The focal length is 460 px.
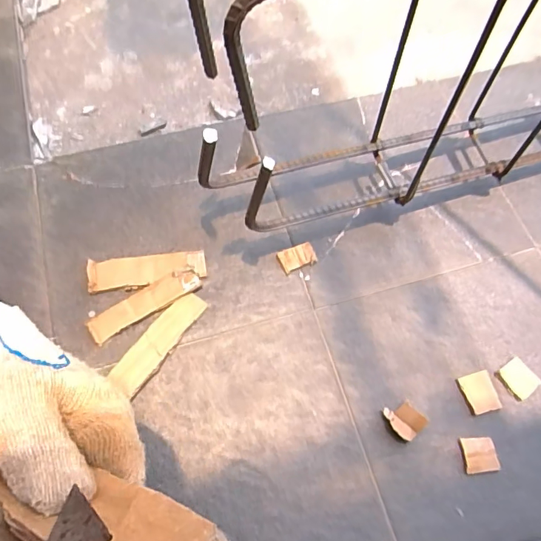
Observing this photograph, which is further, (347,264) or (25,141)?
(25,141)

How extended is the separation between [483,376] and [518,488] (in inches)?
4.45

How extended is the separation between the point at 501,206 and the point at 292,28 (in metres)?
0.44

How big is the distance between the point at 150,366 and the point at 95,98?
437 millimetres

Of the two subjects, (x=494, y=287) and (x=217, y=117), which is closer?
(x=494, y=287)

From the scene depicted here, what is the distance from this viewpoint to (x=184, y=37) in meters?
0.74

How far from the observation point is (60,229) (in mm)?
585

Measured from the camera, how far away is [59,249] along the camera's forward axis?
58.5 cm

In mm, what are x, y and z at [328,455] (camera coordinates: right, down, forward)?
(61, 194, 483)

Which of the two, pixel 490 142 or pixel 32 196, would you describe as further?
pixel 490 142

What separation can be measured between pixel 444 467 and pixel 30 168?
24.33 inches

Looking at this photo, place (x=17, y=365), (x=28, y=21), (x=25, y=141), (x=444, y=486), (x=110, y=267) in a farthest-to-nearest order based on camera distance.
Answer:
(x=28, y=21) > (x=25, y=141) > (x=110, y=267) > (x=444, y=486) > (x=17, y=365)

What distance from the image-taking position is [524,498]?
462mm

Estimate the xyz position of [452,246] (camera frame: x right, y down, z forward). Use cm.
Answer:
(23.0, -3.0, 58.3)

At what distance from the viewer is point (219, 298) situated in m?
0.55

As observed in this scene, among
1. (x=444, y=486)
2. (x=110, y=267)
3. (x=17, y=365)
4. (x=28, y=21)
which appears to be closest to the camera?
(x=17, y=365)

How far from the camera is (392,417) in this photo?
483 mm

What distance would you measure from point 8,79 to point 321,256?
510 mm

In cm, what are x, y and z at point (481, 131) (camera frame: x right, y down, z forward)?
(30.5, -20.1, 66.8)

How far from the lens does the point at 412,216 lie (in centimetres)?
60.0

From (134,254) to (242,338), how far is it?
0.558 feet

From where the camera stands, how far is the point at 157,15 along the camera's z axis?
0.77 m

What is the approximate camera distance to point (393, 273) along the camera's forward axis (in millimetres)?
564
